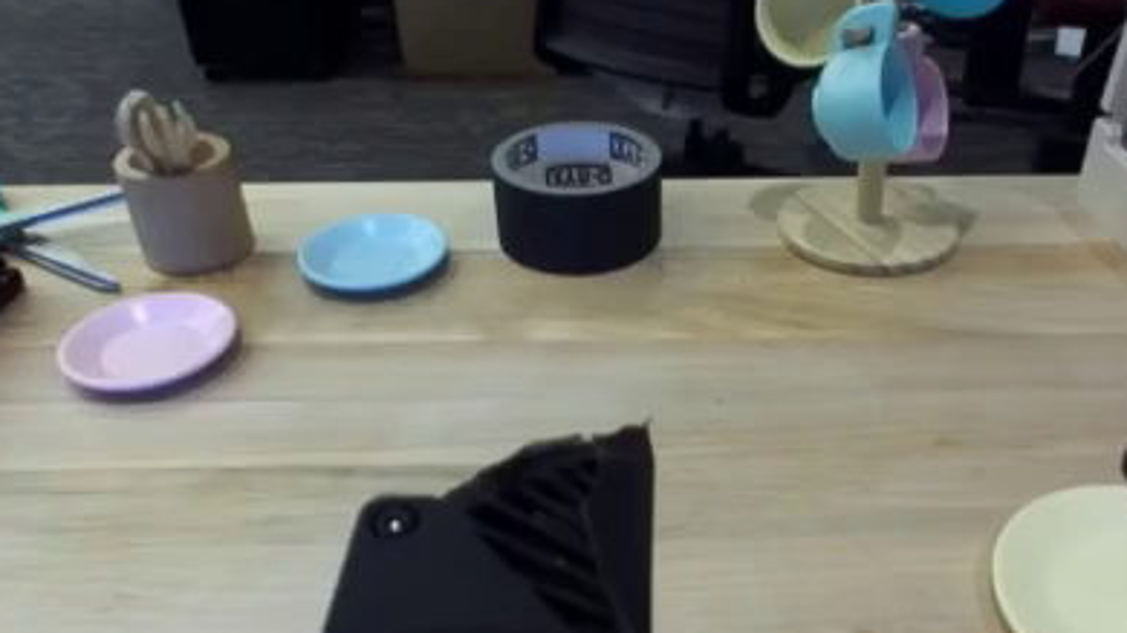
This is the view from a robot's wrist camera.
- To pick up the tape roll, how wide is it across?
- 8.8 cm
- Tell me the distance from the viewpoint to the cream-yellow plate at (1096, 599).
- 38.3 cm
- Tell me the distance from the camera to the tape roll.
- 61.6 cm
